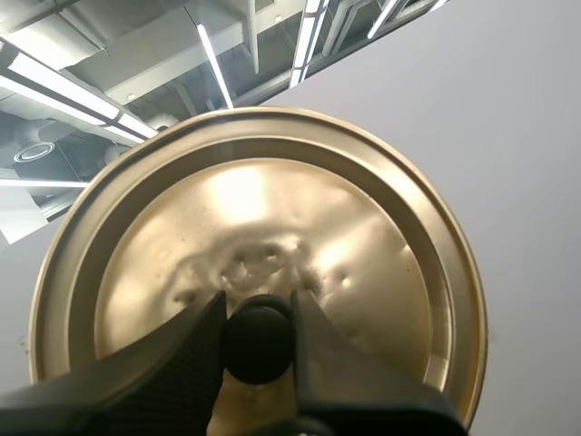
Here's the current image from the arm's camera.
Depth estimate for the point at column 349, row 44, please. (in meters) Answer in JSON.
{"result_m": 3.41}
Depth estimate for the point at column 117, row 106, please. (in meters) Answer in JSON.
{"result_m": 2.60}
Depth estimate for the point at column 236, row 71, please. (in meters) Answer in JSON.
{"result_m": 3.34}
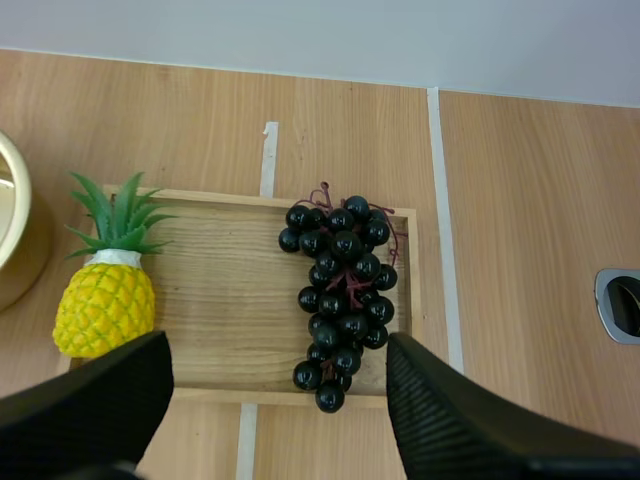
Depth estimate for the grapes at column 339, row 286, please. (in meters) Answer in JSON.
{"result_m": 0.29}
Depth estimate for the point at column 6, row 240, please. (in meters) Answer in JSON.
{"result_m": 0.24}
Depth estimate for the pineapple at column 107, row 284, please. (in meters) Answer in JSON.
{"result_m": 0.25}
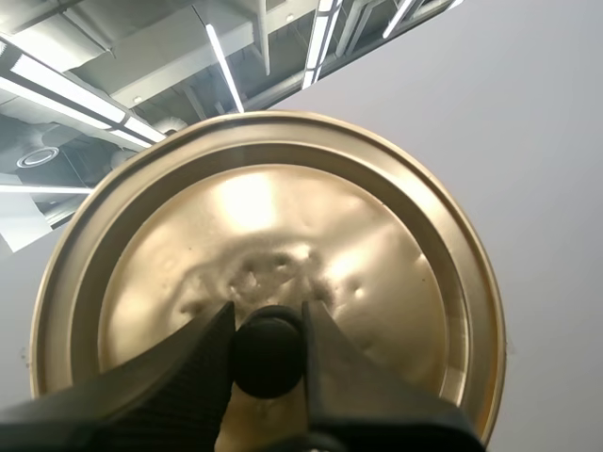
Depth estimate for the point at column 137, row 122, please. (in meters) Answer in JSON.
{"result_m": 2.88}
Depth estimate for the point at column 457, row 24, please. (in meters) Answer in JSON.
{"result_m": 0.36}
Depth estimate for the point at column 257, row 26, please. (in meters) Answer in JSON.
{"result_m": 2.67}
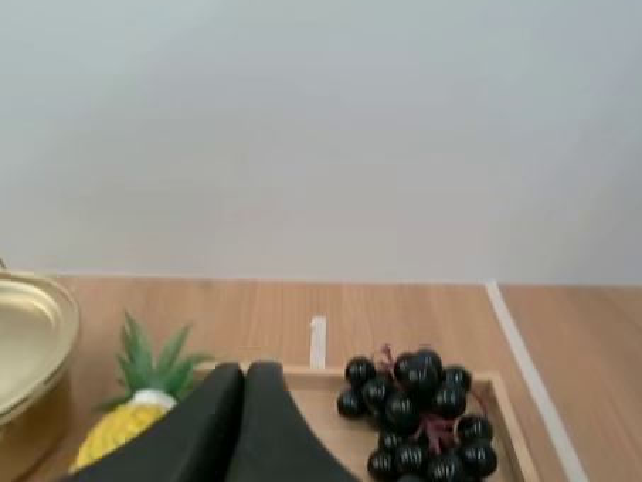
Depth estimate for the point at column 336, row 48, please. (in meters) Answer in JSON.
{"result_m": 0.43}
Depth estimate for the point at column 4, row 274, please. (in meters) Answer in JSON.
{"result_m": 0.40}
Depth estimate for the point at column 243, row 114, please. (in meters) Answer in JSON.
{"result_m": 0.46}
